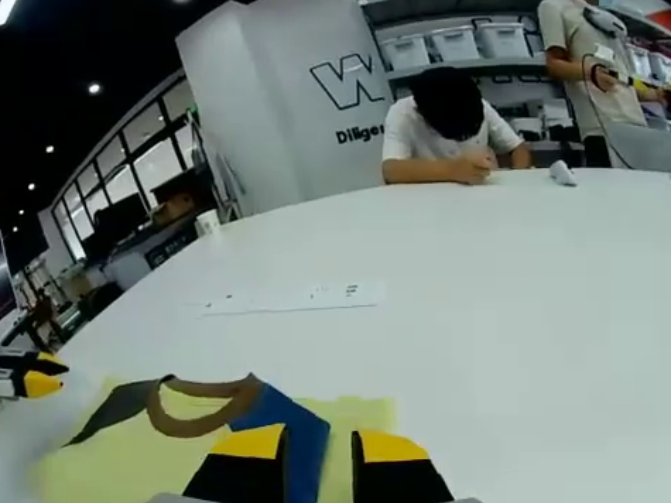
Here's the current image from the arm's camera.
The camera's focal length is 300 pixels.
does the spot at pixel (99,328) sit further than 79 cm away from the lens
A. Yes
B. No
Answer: B
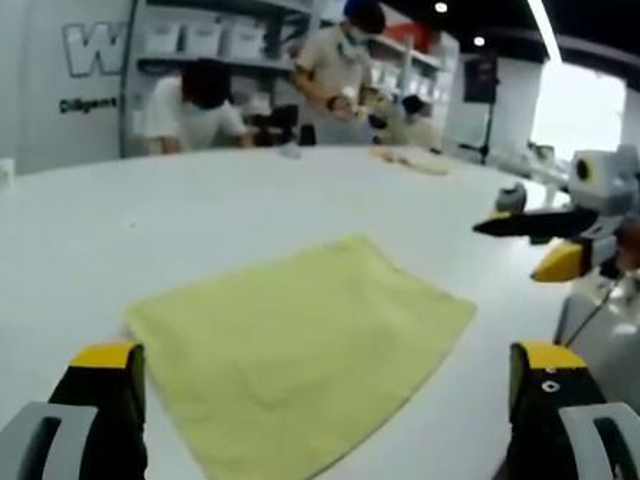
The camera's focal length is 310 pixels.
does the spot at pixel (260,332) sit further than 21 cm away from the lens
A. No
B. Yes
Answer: B
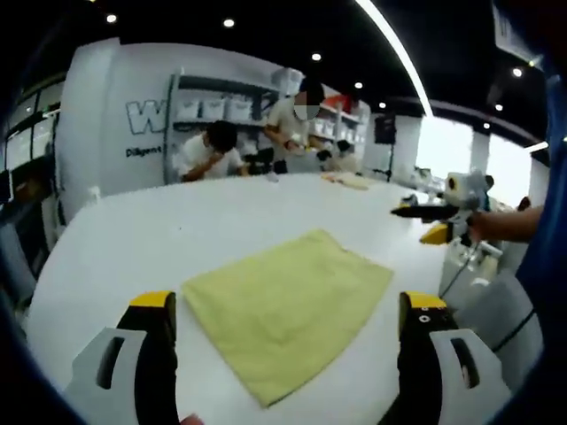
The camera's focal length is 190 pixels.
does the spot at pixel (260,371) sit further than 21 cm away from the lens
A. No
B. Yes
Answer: A
